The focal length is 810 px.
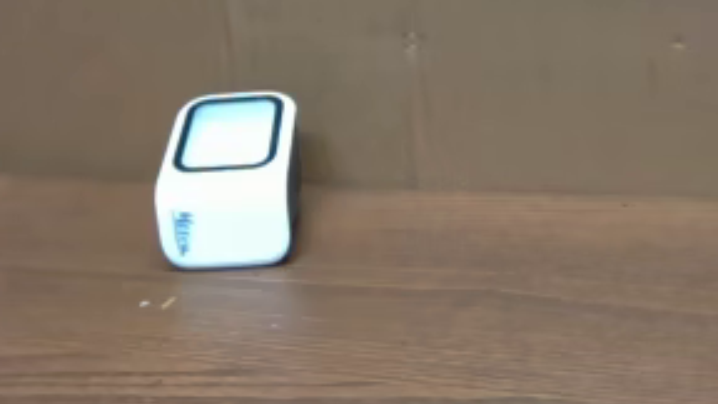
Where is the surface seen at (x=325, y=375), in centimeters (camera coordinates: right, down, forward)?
(-1.8, 9.4, 43.7)

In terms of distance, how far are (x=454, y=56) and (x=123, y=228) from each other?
0.29m

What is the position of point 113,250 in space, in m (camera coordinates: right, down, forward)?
(-0.179, 0.036, 0.602)

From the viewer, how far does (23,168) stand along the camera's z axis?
2.588 feet

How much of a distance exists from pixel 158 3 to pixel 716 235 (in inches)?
18.27

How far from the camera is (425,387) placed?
417 millimetres

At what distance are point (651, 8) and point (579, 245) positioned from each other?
0.559 ft

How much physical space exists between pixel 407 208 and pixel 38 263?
275 mm

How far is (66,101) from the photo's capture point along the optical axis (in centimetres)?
73.9

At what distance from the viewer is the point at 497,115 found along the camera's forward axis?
616 mm

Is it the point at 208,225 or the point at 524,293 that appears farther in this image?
the point at 208,225

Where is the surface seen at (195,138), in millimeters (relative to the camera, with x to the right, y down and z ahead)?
(-114, -45, 579)

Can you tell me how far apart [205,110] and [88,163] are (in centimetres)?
21.0

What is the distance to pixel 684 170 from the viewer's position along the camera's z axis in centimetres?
58.8

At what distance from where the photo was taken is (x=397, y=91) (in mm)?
633

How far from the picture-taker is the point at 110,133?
0.74m

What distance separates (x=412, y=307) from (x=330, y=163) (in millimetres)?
218

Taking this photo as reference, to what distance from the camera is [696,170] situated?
1.922 feet

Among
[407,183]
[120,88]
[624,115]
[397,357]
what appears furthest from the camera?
[120,88]

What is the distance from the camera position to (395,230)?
1.937ft

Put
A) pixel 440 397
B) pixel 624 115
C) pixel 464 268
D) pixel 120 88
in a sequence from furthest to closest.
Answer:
pixel 120 88, pixel 624 115, pixel 464 268, pixel 440 397

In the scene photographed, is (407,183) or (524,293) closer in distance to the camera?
(524,293)

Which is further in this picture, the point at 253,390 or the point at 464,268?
the point at 464,268
